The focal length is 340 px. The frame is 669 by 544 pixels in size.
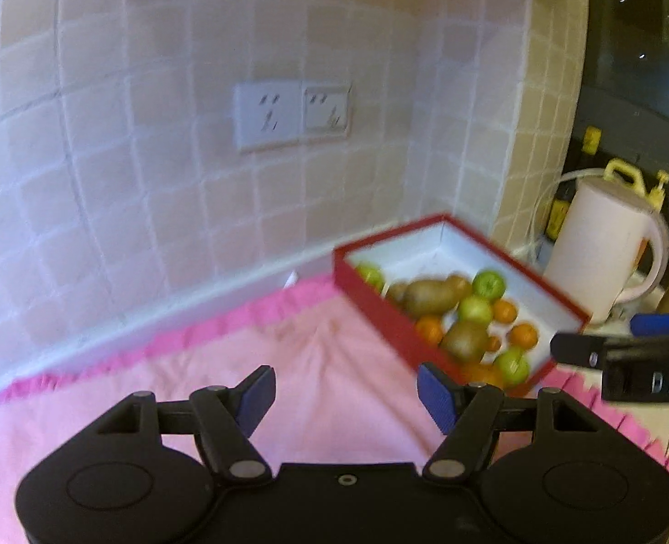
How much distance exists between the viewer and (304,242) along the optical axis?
1.808 feet

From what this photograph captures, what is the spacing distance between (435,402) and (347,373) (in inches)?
10.94

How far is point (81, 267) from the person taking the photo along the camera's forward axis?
34.1 centimetres

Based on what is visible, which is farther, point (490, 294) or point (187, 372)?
point (490, 294)

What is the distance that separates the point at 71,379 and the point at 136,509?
47.8cm

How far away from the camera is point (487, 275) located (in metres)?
0.459

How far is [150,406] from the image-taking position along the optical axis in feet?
0.269

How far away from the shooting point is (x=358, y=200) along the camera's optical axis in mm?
579

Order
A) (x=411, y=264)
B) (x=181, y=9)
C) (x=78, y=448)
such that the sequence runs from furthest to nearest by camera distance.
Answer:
1. (x=411, y=264)
2. (x=181, y=9)
3. (x=78, y=448)

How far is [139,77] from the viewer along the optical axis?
0.926 feet

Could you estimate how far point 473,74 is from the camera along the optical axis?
0.424m

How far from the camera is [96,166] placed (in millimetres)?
302

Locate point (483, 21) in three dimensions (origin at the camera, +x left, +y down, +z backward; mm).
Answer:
(-212, -366, -366)

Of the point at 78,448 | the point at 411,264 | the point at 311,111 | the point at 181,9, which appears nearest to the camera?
the point at 78,448

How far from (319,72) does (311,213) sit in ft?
0.710

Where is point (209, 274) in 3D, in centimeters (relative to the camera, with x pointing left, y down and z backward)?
(17.8, 0.2, -47.1)

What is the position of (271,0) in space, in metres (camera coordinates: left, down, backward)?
(0.078, -0.328, -0.314)

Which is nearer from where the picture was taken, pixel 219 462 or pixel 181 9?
pixel 219 462

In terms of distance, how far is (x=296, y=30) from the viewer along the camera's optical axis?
14.04 inches

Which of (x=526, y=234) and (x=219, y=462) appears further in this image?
(x=526, y=234)

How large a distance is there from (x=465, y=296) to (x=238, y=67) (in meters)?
0.414

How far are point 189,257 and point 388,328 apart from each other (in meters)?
0.277

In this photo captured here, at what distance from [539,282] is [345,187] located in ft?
1.093
